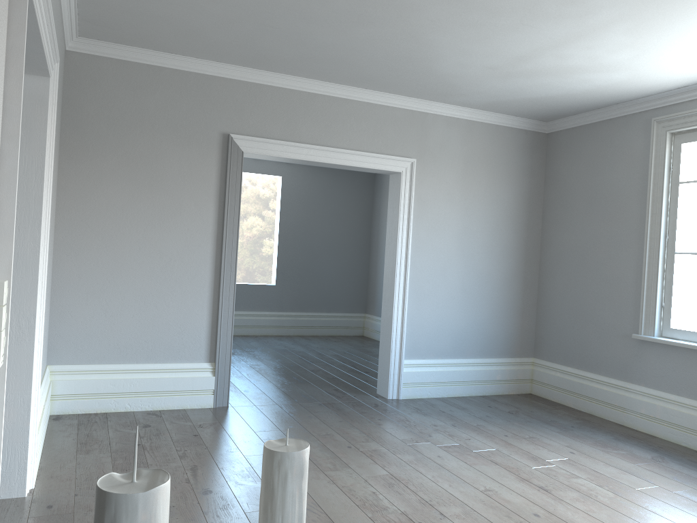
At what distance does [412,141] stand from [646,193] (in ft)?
6.66

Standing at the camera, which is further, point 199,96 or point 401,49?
point 199,96

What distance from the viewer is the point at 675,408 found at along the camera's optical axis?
465 cm

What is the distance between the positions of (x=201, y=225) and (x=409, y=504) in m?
2.71

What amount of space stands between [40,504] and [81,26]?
3.05m

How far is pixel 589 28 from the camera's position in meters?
3.65

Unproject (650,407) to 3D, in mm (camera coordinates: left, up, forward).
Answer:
(-2417, -1200, 4833)

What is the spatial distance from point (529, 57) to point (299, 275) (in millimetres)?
5806

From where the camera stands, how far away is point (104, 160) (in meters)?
4.51

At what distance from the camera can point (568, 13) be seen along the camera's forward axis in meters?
3.45

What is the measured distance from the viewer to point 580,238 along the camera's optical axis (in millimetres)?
5675

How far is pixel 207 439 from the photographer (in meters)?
4.03

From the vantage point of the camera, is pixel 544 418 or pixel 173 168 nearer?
pixel 173 168

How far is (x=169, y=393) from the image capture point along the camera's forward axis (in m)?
4.71

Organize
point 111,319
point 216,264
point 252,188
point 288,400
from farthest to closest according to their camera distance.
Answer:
1. point 252,188
2. point 288,400
3. point 216,264
4. point 111,319

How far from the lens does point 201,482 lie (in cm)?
329

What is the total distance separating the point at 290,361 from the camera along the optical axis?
7114mm

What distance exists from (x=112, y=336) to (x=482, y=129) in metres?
3.81

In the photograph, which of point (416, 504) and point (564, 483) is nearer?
point (416, 504)

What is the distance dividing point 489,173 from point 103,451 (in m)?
4.14

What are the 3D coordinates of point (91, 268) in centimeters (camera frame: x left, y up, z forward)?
(191, -8, 449)

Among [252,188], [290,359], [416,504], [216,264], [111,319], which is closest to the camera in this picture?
[416,504]

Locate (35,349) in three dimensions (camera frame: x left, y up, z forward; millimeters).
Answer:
(1545, -454, 2975)
